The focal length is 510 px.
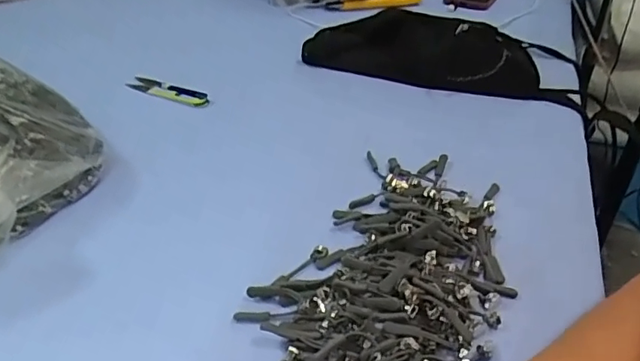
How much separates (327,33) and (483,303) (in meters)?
0.39

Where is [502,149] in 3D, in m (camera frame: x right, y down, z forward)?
(0.203, -0.035, 0.557)

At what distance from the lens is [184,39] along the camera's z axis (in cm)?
81.4

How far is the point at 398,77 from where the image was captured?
61.5 centimetres

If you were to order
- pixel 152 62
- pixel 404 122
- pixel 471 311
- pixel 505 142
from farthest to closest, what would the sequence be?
pixel 152 62, pixel 404 122, pixel 505 142, pixel 471 311

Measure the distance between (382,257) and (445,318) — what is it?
0.07 meters

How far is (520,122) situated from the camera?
1.843 feet

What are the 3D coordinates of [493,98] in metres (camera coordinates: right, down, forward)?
(0.202, -0.096, 0.585)

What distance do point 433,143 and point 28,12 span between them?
0.67 m

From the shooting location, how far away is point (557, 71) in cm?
67.4

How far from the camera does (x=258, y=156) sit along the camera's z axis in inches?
26.85

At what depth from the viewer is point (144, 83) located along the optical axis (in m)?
0.64

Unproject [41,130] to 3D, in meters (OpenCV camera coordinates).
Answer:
(-0.231, -0.042, 0.447)

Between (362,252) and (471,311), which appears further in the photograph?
(362,252)

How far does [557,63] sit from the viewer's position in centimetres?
66.3

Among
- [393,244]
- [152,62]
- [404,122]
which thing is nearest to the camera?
[393,244]

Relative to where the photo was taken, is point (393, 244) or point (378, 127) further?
point (378, 127)

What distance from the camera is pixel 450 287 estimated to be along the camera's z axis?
14.35 inches

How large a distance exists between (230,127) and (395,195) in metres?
0.33

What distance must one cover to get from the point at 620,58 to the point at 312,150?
4.023 ft

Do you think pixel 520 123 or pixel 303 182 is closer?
pixel 520 123

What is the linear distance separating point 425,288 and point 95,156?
306 millimetres

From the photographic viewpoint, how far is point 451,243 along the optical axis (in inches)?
15.67
